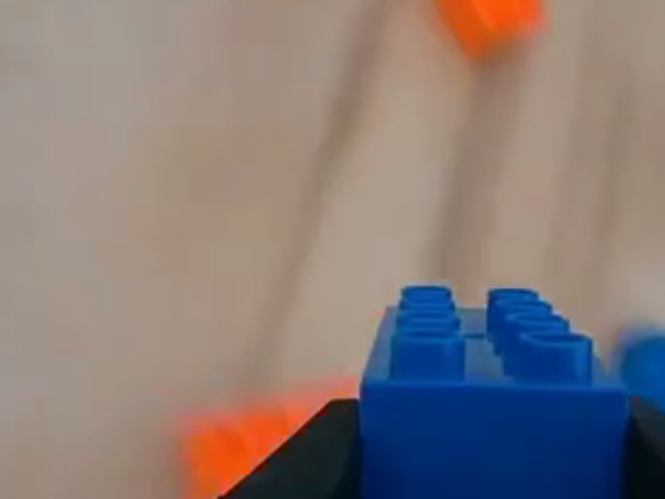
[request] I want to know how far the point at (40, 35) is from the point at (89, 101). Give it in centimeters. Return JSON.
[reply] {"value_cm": 2.4}
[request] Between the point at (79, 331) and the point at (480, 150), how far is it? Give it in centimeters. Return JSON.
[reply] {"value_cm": 15.9}
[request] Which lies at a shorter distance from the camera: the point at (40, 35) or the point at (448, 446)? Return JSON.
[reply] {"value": "point at (448, 446)"}
